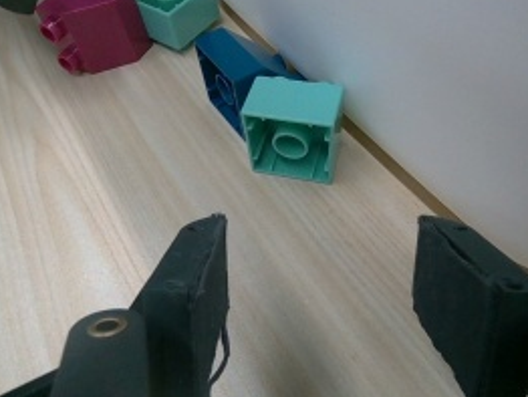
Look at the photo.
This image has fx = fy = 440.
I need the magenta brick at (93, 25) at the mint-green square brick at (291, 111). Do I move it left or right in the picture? Right.
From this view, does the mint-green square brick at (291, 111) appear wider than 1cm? Yes.
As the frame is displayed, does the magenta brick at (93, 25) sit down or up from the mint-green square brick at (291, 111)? Up.
